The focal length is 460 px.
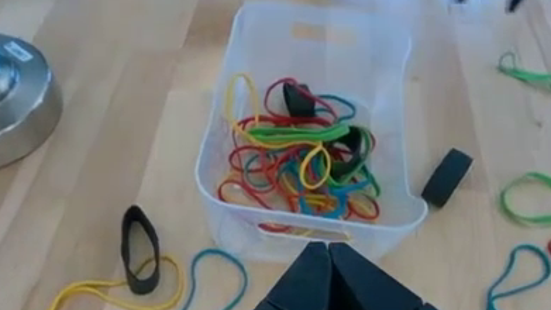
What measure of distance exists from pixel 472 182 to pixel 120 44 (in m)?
0.349

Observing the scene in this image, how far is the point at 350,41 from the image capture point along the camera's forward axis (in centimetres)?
40.6

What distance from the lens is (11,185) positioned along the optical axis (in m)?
0.339

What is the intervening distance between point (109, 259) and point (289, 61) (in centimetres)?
23.3

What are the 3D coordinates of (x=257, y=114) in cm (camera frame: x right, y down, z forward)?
(-1.6, -3.4, 40.0)

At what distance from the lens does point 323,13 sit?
0.382 metres

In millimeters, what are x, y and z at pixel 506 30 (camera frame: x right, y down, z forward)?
(264, -142, 531)

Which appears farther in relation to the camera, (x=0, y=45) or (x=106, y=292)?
(x=0, y=45)

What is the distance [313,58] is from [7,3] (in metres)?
0.318

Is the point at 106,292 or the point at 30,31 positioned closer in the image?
the point at 106,292

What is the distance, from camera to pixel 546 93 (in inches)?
18.43

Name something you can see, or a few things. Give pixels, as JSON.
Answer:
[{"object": "black band", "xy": [141, 248]}, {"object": "small clear plastic bin", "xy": [302, 41]}]

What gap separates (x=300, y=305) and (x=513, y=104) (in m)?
0.451

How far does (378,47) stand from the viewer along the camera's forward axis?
40.8 centimetres

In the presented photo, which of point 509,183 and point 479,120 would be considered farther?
point 479,120

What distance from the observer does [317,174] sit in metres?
0.342

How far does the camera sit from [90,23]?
463mm

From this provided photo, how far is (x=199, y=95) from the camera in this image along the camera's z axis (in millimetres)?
418
